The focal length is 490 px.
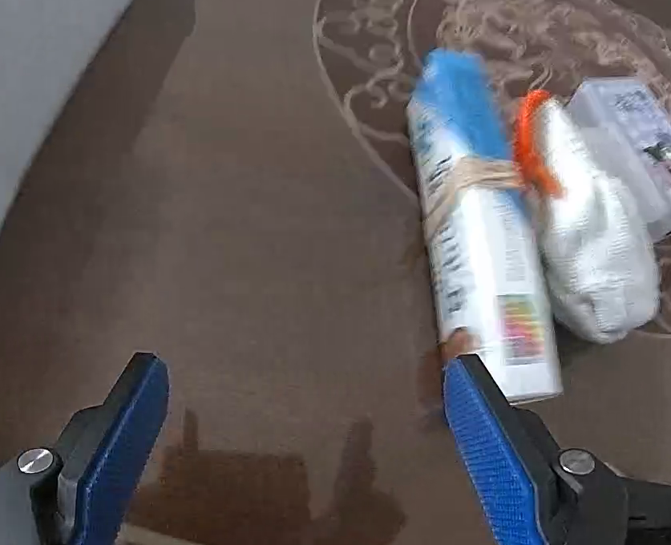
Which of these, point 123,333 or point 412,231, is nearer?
point 123,333

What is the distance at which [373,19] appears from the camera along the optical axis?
0.26 m

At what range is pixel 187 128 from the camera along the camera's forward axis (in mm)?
206

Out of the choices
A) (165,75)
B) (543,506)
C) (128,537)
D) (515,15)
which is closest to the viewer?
(543,506)

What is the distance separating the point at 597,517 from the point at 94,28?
0.27 m

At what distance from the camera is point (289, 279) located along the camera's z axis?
18.5cm

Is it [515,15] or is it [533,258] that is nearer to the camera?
[533,258]

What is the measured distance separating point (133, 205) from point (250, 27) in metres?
0.12

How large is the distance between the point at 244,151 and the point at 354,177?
49 mm

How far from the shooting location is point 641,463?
176 millimetres

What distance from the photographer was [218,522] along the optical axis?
14.6cm

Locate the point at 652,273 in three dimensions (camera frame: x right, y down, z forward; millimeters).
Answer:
(132, 3, 175)

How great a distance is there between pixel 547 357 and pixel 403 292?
63 millimetres

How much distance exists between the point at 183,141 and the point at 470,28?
192 millimetres

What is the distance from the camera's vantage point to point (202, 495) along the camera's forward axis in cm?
14.8

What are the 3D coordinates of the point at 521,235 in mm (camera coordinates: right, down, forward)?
(64, -12, 160)

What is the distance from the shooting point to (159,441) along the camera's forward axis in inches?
6.02

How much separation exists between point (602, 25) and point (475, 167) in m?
0.27

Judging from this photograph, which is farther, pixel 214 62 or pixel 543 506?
pixel 214 62

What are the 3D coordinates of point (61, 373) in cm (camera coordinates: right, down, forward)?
(-9.7, 3.8, 15.5)

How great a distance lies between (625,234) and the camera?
17.0cm

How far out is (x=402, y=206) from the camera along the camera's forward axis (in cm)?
20.7

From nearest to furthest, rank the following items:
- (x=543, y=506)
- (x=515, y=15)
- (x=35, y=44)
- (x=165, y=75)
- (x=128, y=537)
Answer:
1. (x=543, y=506)
2. (x=128, y=537)
3. (x=35, y=44)
4. (x=165, y=75)
5. (x=515, y=15)
